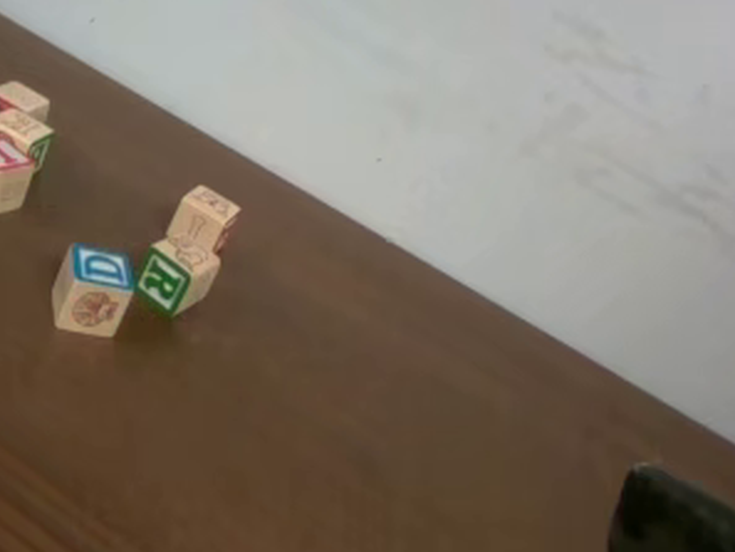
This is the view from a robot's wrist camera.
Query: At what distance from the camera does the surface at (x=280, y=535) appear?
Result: 34.4 centimeters
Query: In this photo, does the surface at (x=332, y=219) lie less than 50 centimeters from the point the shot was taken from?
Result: No
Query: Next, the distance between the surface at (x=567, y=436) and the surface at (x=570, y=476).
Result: 4.1 centimeters
